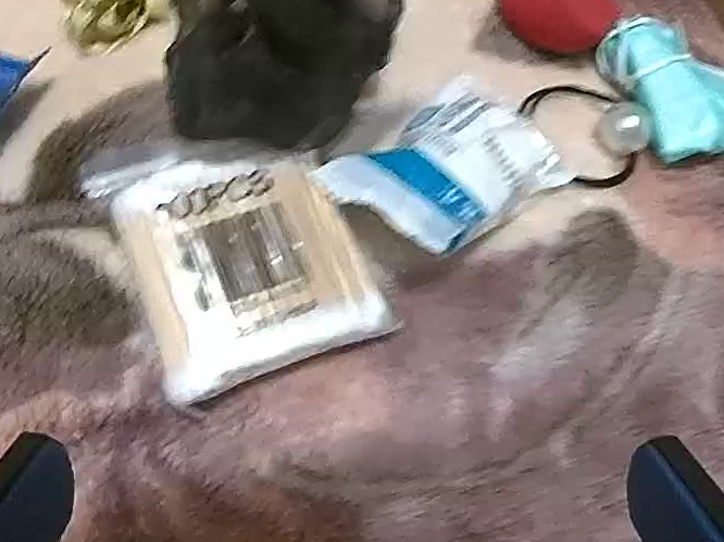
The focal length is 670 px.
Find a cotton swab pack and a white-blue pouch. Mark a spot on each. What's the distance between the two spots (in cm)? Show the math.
Cotton swab pack: at (250, 276), depth ≈ 20.3 cm
White-blue pouch: at (448, 173), depth ≈ 21.4 cm
Offset in the image plane ≈ 7.0 cm
Depth offset = 21.4 - 20.3 = 1.1 cm
Total distance = √(offset in the image plane² + depth offset²) = √(7.0² + 1.1²) = 7.1 cm
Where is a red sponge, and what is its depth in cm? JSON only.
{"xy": [557, 14], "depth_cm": 28.4}
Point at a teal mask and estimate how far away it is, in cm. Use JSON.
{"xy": [681, 93], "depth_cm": 26.8}
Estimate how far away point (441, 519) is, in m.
0.201
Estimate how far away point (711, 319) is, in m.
0.249
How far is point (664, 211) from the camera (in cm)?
26.4
